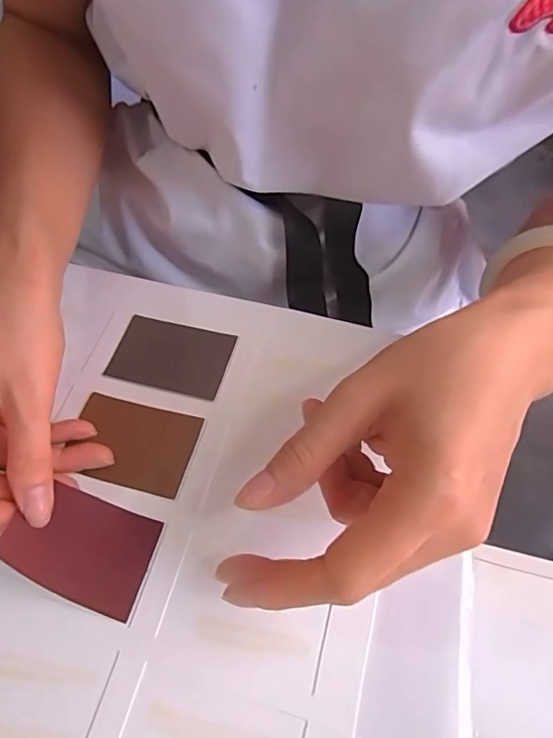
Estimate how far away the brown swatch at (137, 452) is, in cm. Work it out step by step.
Endpoints: (79, 416), (195, 448)
Physical size: about 6.4 cm
Size in pixels = sqrt((195 - 79)^2 + (448 - 416)^2) = 120 px
Focal length: about 520 px
Distance = focal length * physical size / size in pixels = 520 * 6.4 / 120 = 27.7 cm
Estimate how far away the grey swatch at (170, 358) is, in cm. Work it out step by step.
Endpoints: (118, 344), (226, 369)
Physical size: about 6.5 cm
Size in pixels = sqrt((226 - 118)^2 + (369 - 344)^2) = 111 px
Distance = focal length * physical size / size in pixels = 520 * 6.5 / 111 = 30.5 cm
